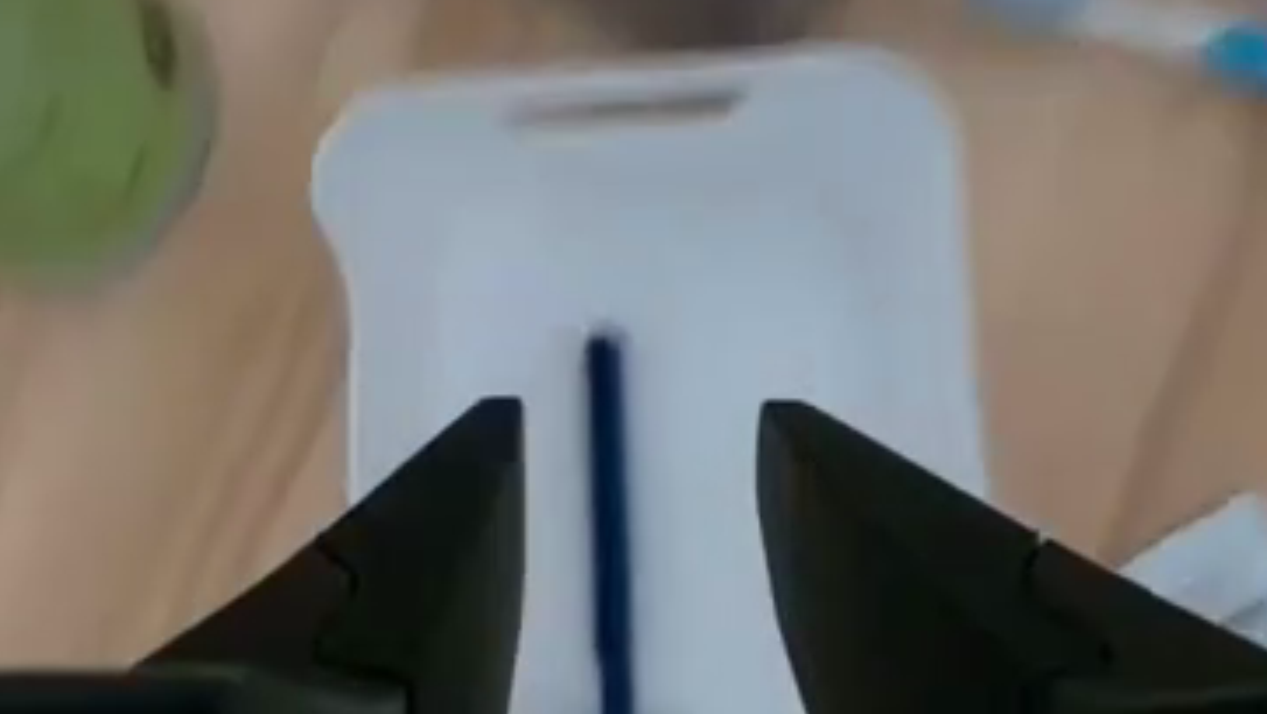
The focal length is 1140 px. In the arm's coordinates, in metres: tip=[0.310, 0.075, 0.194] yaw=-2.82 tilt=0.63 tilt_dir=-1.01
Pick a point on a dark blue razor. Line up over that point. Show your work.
Dark blue razor: at (607, 565)
Going straight down, the gripper lands at: (716, 528)
Error right in the image: about -0.028 m
Error up in the image: about -0.009 m
Image right, in the arm's axes = (cos(yaw), sin(yaw)) = (cos(-2.82), sin(-2.82)) = (-0.949, -0.316)
Image up, in the arm's axes = (-sin(yaw), cos(yaw)) = (0.316, -0.949)
Move = error right * image right + error up * image up = -0.028 * (-0.949, -0.316) + (-0.009) * (0.316, -0.949) = (0.024, 0.017) m
Goal = tip + move = (0.310, 0.075) + (0.024, 0.017) = (0.334, 0.092) m
Distance to move = sqrt(0.024^2 + 0.017^2) = 0.029 m
Already lined up (within 0.02 m)? 0.029 >= 0.02, so no
